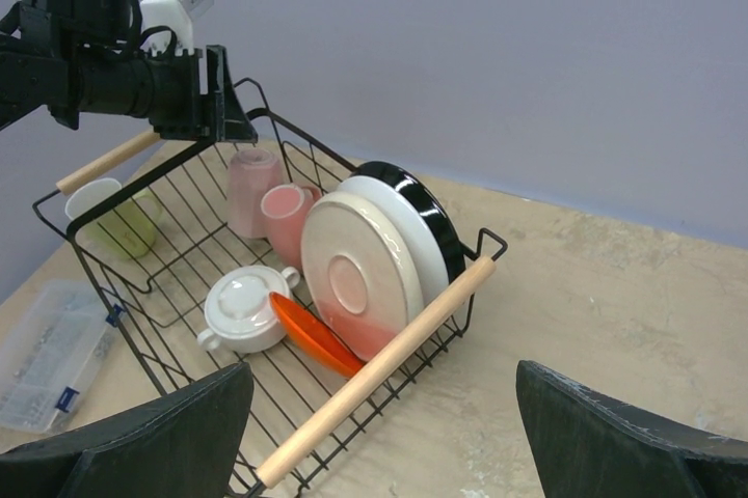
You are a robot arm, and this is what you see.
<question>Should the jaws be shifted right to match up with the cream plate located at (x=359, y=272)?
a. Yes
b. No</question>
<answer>b. No</answer>
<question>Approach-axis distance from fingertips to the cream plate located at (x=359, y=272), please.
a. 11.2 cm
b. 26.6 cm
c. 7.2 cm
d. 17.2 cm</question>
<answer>b. 26.6 cm</answer>
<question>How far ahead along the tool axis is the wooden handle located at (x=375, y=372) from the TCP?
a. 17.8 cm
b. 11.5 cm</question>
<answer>b. 11.5 cm</answer>
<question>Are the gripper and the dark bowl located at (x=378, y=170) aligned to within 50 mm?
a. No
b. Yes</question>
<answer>a. No</answer>
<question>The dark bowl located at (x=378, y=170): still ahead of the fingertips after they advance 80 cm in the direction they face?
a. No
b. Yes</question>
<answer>a. No</answer>
